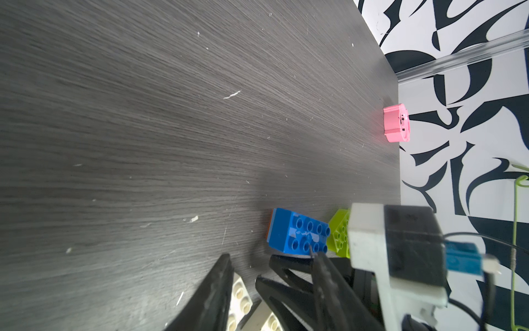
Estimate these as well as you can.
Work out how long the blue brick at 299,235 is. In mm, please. 65 mm
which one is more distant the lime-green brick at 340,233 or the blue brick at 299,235 The lime-green brick
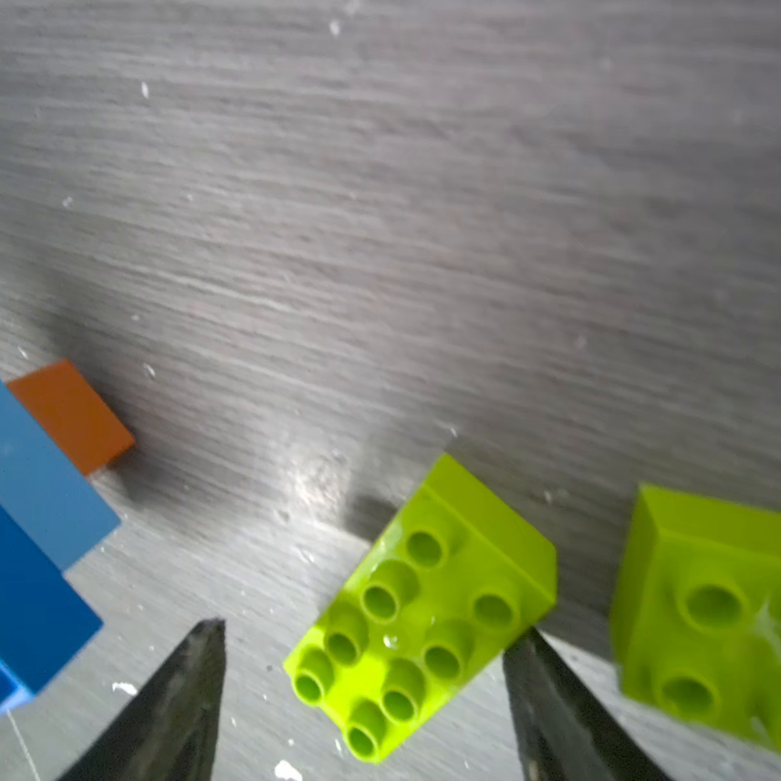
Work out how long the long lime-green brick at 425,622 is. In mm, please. 65 mm
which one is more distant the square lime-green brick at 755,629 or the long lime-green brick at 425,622 The long lime-green brick
